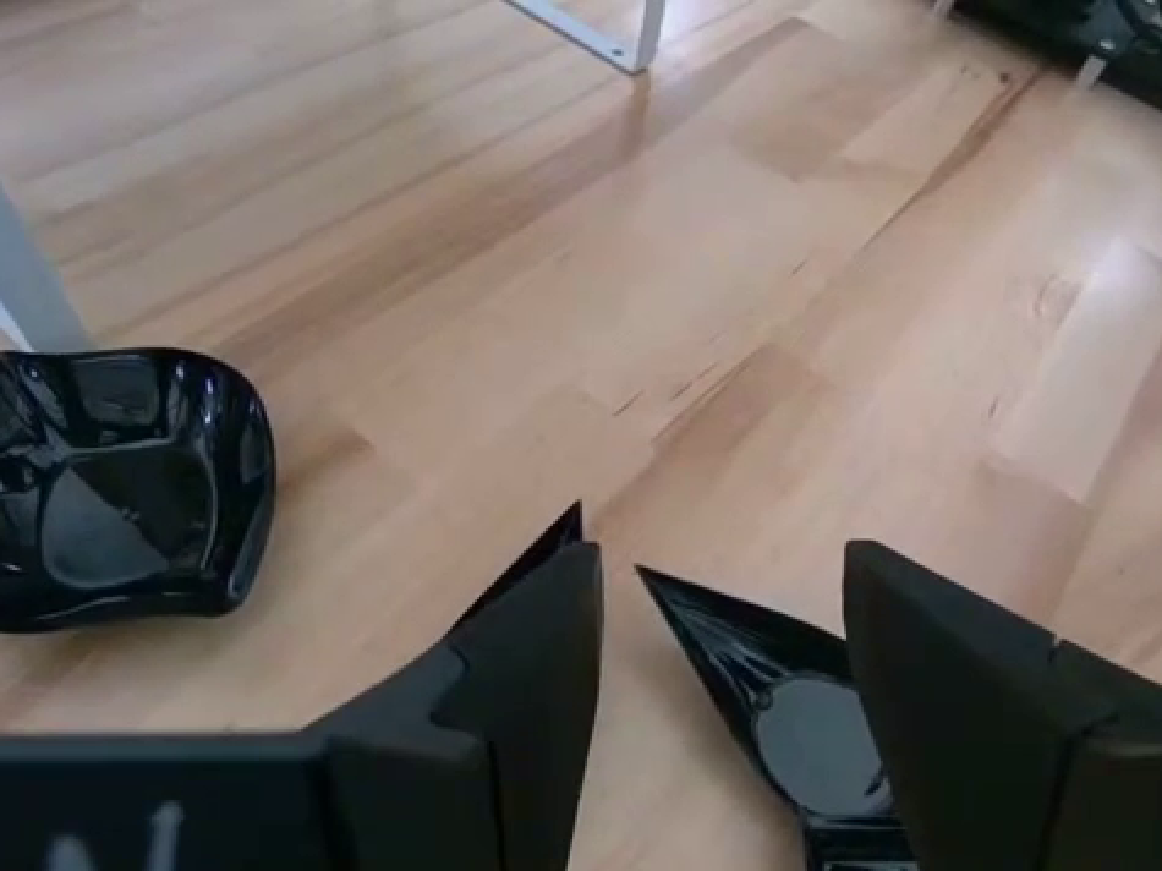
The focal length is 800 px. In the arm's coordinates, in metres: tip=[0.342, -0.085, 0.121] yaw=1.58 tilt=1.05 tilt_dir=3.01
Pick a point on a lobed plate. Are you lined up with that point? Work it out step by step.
Lobed plate: pixel (89, 483)
Where the gripper would land if lowered straight down: (579, 822)
Offset right in the image ≈ -0.146 m
Offset up in the image ≈ 0.077 m
Image right, in the arm's axes = (cos(yaw), sin(yaw)) = (cos(1.58), sin(1.58)) = (-0.009, 1.000)
Image up, in the arm's axes = (-sin(yaw), cos(yaw)) = (-1.000, -0.009)
Move = offset right * image right + offset up * image up = -0.146 * (-0.009, 1.000) + 0.077 * (-1.000, -0.009) = (-0.076, -0.147) m
New position = tip + move = (0.342, -0.085) + (-0.076, -0.147) = (0.266, -0.232) m
Length of the move = sqrt((-0.076)^2 + (-0.147)^2) = 0.165 m
Lined up (within 0.02 m)? 0.165 >= 0.02, so no
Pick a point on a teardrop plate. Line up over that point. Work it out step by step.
Teardrop plate: pixel (762, 708)
Where the gripper would land if lowered straight down: (579, 822)
Offset right in the image ≈ 0.046 m
Offset up in the image ≈ 0.029 m
Image right, in the arm's axes = (cos(yaw), sin(yaw)) = (cos(1.58), sin(1.58)) = (-0.009, 1.000)
Image up, in the arm's axes = (-sin(yaw), cos(yaw)) = (-1.000, -0.009)
Move = offset right * image right + offset up * image up = 0.046 * (-0.009, 1.000) + 0.029 * (-1.000, -0.009) = (-0.029, 0.046) m
New position = tip + move = (0.342, -0.085) + (-0.029, 0.046) = (0.313, -0.039) m
Length of the move = sqrt((-0.029)^2 + 0.046^2) = 0.054 m
Already lined up (within 0.02 m)? 0.054 >= 0.02, so no
